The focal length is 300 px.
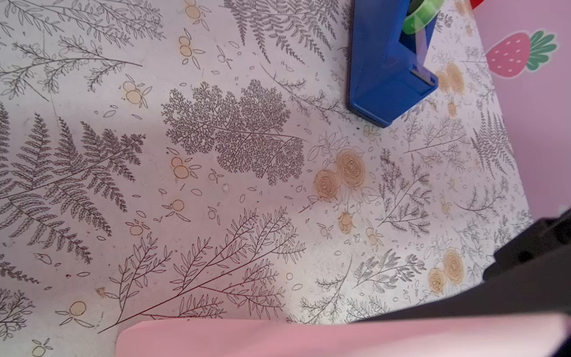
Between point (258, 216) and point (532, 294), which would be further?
point (258, 216)

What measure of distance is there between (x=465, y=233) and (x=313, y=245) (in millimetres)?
252

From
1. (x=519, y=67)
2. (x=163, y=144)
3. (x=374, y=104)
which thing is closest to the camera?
(x=163, y=144)

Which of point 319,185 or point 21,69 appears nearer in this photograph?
point 21,69

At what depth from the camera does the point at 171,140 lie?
0.722 ft

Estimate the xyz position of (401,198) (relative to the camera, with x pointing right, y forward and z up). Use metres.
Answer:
(0.127, 0.360, -0.024)

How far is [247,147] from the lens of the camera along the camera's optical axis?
25.7 centimetres

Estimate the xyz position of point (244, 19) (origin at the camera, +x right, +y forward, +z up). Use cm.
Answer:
(-4.1, 29.4, 13.6)

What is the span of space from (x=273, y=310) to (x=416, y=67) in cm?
23.8

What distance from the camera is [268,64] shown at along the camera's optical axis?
0.297 meters

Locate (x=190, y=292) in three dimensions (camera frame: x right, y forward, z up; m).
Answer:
(-0.068, 0.197, -0.076)

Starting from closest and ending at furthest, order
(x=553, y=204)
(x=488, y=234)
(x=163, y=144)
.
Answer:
1. (x=163, y=144)
2. (x=488, y=234)
3. (x=553, y=204)

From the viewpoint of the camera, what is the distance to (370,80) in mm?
325

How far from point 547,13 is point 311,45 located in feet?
1.531

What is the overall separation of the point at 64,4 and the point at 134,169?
117mm

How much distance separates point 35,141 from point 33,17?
0.081m

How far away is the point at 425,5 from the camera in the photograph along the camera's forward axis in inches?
13.10

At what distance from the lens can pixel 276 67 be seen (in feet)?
0.992

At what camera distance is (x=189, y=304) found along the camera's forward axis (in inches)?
7.65

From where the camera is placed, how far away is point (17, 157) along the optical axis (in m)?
0.160

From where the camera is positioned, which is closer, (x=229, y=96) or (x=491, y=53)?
(x=229, y=96)

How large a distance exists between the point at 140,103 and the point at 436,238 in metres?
0.349

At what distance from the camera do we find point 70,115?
0.604ft
